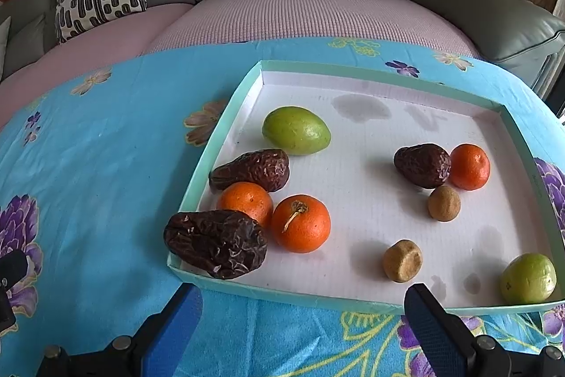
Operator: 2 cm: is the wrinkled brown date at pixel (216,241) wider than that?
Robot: Yes.
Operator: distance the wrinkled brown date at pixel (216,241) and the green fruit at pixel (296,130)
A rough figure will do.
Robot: 11 cm.
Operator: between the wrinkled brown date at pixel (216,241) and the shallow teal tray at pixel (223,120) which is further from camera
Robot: The shallow teal tray.
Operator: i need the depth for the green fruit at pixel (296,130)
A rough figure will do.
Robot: 19 cm.
